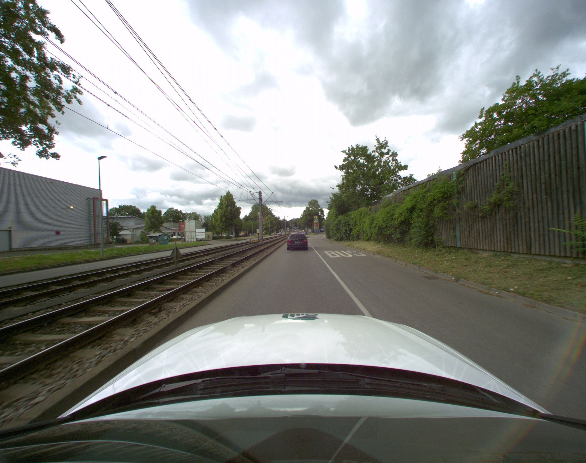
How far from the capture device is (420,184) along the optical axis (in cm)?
1093

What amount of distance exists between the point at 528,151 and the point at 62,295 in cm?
1308

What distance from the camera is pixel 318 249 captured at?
60.3 ft

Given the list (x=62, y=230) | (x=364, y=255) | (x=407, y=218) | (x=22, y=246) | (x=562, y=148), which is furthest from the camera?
(x=62, y=230)

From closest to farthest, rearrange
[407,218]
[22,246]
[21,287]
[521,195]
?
[521,195] < [21,287] < [407,218] < [22,246]

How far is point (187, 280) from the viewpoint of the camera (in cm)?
731

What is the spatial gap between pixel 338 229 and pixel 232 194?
117 feet

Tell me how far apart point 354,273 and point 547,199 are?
5.38m

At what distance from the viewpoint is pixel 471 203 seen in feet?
25.1

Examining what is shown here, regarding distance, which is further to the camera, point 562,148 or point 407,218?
point 407,218

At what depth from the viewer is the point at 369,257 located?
39.7ft

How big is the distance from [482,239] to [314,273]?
587 cm

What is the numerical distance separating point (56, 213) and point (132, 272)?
3340 cm

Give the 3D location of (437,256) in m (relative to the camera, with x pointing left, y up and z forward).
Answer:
(-5.60, -1.05, 8.75)

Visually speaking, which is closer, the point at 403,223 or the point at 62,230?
the point at 403,223

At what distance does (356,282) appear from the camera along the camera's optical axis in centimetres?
652

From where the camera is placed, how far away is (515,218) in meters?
6.39

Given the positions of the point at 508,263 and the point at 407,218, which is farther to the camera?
the point at 407,218

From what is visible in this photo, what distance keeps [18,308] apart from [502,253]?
1291 centimetres

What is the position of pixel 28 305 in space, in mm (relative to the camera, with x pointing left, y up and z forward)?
(6208, -1722, 5066)

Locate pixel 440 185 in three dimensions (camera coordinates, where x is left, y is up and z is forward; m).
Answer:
(-5.93, 1.84, 9.08)

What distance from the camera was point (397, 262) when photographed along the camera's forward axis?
32.8 feet

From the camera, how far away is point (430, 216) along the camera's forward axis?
1020cm
